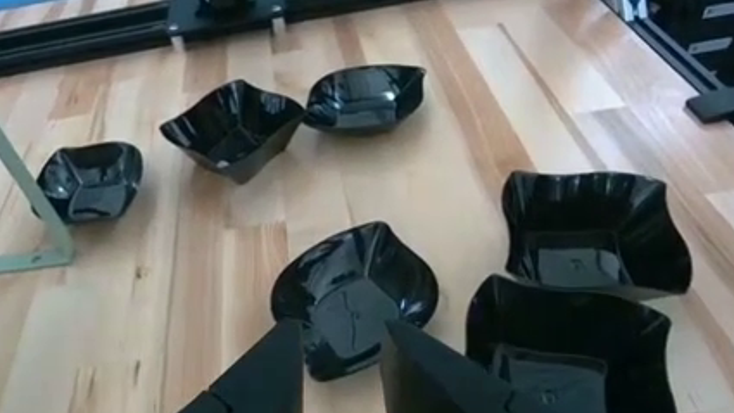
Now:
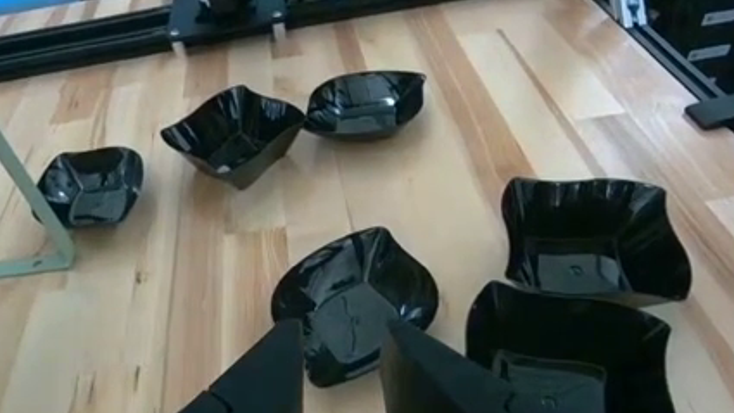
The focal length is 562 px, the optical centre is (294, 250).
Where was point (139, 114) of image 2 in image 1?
[137, 109]
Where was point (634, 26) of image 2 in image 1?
[635, 20]
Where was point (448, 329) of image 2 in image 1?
[448, 323]
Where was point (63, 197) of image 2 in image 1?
[62, 193]
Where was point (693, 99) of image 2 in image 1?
[694, 92]
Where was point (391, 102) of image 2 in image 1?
[391, 97]
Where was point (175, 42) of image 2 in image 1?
[174, 36]
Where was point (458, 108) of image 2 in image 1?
[458, 101]
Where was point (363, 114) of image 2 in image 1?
[363, 109]
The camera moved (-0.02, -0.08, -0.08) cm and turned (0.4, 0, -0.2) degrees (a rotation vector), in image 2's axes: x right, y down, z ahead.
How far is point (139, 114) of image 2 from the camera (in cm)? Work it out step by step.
Same point in image 1: (137, 109)
Lens distortion: small
Without the rotation = (137, 109) rotated by (-0.4, 0, 0.2) degrees = (138, 113)
Shift in x = 138 - 139 = -1 px, too small to triangulate
Depth by eye: about 52.3 cm
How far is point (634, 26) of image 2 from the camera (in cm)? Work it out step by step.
Same point in image 1: (635, 20)
Lens distortion: small
Without the rotation = (635, 20) rotated by (-0.4, 0, 0.2) degrees = (635, 26)
Shift in x = 635 - 634 = 1 px, too small to triangulate
Depth by eye: about 50.2 cm
